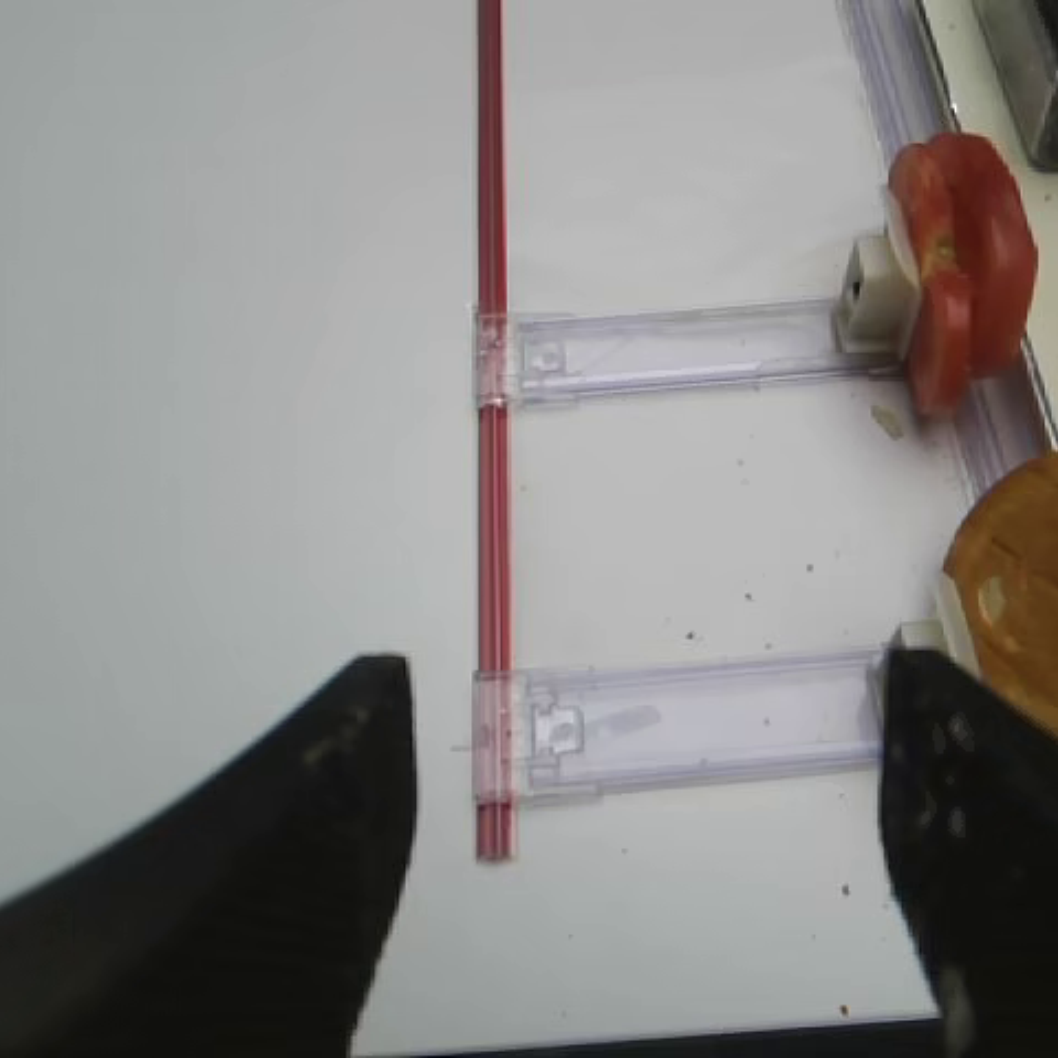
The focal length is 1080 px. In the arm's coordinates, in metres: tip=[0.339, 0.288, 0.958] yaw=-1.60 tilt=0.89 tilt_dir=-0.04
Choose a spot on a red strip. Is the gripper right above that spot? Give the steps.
Red strip: at (494, 468)
Going straight down, the gripper lands at: (634, 942)
Offset right in the image ≈ -0.047 m
Offset up in the image ≈ 0.152 m
Image right, in the arm's axes = (cos(yaw), sin(yaw)) = (cos(-1.60), sin(-1.60)) = (-0.029, -1.000)
Image up, in the arm's axes = (-sin(yaw), cos(yaw)) = (1.000, -0.029)
Move = offset right × image right + offset up × image up = -0.047 × (-0.029, -1.000) + 0.152 × (1.000, -0.029) = (0.153, 0.043) m
Target = tip + move = (0.339, 0.288) + (0.153, 0.043) = (0.492, 0.331) m
Distance to move = √(0.153² + 0.043²) = 0.159 m
Lined up (within 0.02 m)? 0.159 ≥ 0.02, so no
